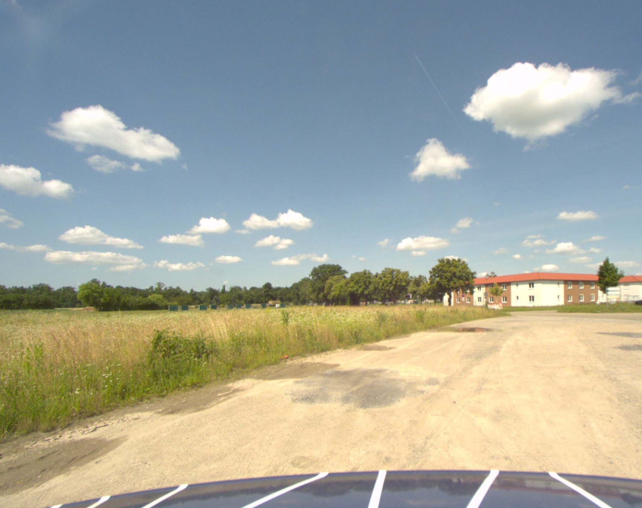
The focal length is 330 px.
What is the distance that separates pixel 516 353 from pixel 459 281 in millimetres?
49313

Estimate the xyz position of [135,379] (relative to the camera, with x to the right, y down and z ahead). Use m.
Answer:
(-3.44, 2.43, 6.80)

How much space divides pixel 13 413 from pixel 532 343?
13132mm

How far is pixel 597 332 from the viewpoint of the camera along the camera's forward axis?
12555 mm

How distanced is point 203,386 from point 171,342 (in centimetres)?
252

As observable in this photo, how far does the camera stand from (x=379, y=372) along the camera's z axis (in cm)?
784

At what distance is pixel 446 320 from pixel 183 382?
1771cm

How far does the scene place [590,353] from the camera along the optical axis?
8010mm

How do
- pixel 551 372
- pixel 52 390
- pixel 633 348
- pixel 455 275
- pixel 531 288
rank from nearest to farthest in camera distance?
pixel 52 390
pixel 551 372
pixel 633 348
pixel 455 275
pixel 531 288

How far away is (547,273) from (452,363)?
70.5 meters

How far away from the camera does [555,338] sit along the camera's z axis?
11.5 metres

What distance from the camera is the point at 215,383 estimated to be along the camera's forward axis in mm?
7377

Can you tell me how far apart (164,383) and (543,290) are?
231ft

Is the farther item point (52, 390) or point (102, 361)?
point (102, 361)

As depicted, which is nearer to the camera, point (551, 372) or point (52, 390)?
point (52, 390)

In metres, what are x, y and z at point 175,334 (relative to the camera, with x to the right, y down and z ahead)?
(-3.83, 2.24, 9.74)

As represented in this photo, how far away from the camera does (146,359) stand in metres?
6.79

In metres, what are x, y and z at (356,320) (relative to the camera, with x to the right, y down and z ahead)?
(1.79, 3.18, 15.56)

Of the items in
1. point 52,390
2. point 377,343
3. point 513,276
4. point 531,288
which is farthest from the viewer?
point 513,276

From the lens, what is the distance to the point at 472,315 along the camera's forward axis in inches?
1092

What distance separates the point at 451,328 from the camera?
68.0ft

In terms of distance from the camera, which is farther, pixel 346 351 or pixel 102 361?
pixel 346 351

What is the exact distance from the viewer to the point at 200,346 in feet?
28.2
